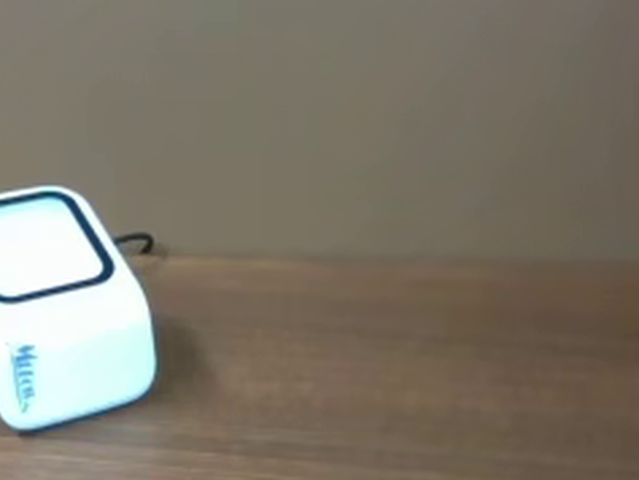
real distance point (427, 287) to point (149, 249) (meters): 0.197
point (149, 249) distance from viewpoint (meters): 0.633
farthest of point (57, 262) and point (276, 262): point (276, 262)
